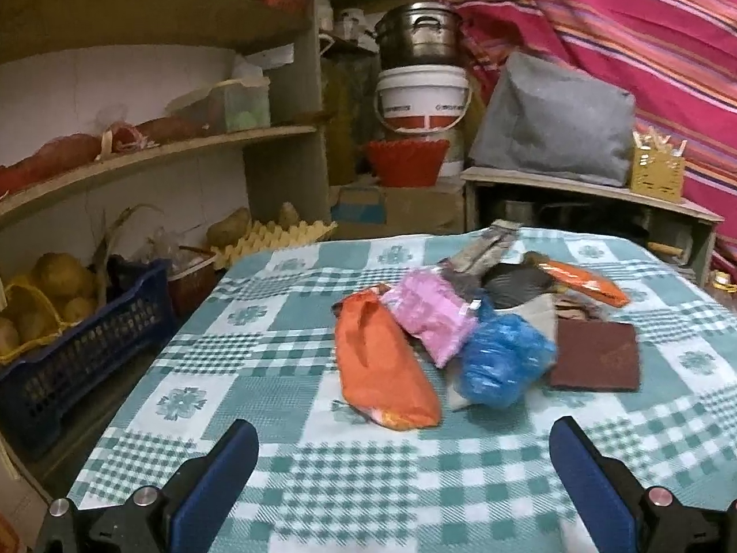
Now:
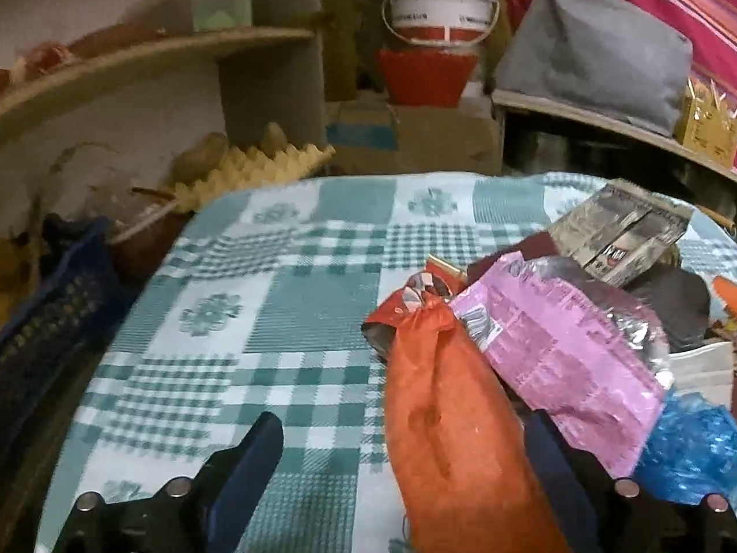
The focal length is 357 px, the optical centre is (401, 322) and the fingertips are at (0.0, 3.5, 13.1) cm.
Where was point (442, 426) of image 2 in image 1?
[365, 346]
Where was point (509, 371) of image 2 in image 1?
[402, 318]
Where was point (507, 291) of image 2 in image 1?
[407, 284]
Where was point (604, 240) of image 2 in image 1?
[478, 255]
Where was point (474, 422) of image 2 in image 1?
[383, 344]
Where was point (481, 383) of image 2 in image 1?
[389, 328]
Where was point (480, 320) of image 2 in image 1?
[394, 302]
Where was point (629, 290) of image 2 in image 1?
[487, 278]
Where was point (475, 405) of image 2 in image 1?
[384, 337]
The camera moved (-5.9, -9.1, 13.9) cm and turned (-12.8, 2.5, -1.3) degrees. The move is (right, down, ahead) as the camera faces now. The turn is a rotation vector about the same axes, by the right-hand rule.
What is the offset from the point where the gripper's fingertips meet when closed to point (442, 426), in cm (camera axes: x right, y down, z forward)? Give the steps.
Match in image 1: (365, 346)
Lens distortion: small
Corrected for the turn = (365, 346) rotated by (12.8, -2.5, 1.3) degrees = (349, 265)
Shift in y = 265 - 426 = -161 px
Pixels from centre = 265 - 322 = -57 px
Depth = (focal length × move down - pixels from centre × move ahead) / shift = (357 × (-9.1) - (-57) × 13.9) / (-161) = (-3248.7 - (-792.3)) / (-161) = -2456.4 / (-161) = 15.3 cm
Right of the camera = (x - centre x) × depth / focal length = (442 - 401) × 15.3 / 357 = 1.8 cm
Down from the camera = (y - centre y) × depth / focal length = (426 - 322) × 15.3 / 357 = 4.5 cm
From the fingertips = (right, down, depth) - fingertips = (1.8, 4.5, 15.3) - (0.0, 3.5, 13.1) = (1.8, 1.0, 2.2) cm
Would closing now pinch that exact spot? no
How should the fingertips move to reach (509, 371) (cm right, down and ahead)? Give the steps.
Match in image 1: (402, 318)
Lens distortion: small
Corrected for the turn = (402, 318) rotated by (12.8, -2.5, 1.3) degrees = (387, 236)
Shift in y = 236 - 371 = -135 px
Pixels from centre = 236 - 322 = -86 px
Depth = (focal length × move down - pixels from centre × move ahead) / shift = (357 × (-9.1) - (-86) × 13.9) / (-135) = (-3248.7 - (-1195.4)) / (-135) = -2053.3 / (-135) = 15.2 cm
Right of the camera ≈ 4.8 cm
Down from the camera ≈ 2.1 cm
From the fingertips = (right, down, depth) - fingertips = (4.8, 2.1, 15.2) - (0.0, 3.5, 13.1) = (4.8, -1.4, 2.1) cm
Would closing now pinch that exact spot? no
